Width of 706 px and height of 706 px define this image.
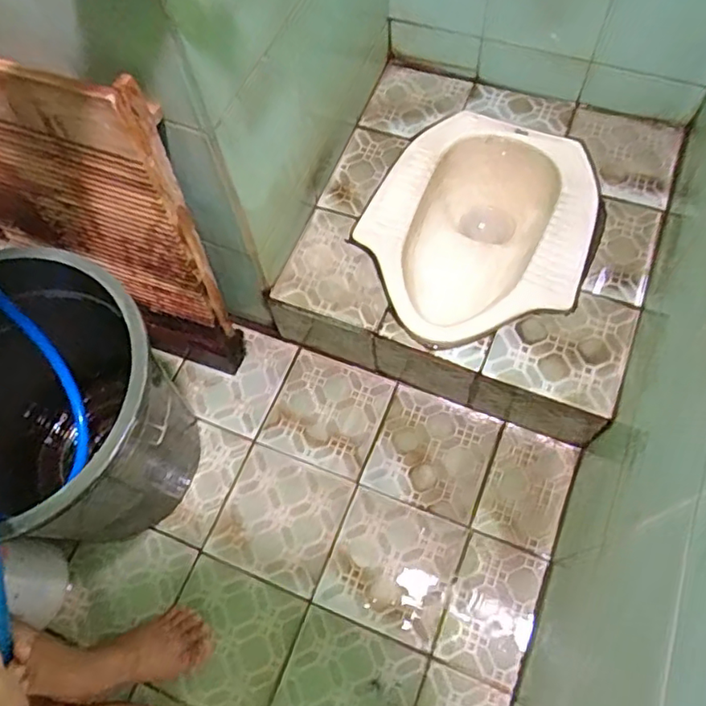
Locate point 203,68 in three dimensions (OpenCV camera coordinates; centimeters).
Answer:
(-16.6, -31.7, 65.0)

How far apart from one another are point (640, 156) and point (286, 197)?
2.269 feet

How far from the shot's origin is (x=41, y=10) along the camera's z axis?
1.985ft

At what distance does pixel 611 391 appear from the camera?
915mm

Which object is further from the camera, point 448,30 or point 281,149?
point 448,30

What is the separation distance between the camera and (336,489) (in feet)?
3.348

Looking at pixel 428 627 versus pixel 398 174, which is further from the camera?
pixel 398 174

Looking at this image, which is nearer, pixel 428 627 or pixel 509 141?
pixel 428 627

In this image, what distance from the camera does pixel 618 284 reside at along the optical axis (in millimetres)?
1003

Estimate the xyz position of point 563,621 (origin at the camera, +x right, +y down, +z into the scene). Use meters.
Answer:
(0.321, 0.411, 0.890)

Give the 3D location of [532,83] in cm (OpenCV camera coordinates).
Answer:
(39.4, -59.1, 127.6)

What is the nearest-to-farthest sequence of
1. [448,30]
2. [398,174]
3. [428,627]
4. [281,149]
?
[281,149] < [428,627] < [398,174] < [448,30]

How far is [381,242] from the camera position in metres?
1.054

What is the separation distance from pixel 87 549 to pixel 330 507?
42.7 centimetres

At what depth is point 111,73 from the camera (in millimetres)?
658

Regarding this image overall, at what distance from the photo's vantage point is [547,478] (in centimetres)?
100.0

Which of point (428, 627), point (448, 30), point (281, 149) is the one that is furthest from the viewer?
point (448, 30)

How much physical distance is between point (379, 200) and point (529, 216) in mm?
395

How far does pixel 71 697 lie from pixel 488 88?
1.321 meters

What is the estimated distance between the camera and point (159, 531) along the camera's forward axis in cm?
101.5

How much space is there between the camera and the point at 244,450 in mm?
1061

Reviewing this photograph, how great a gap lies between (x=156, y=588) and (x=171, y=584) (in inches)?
1.03

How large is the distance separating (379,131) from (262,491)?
75.0cm
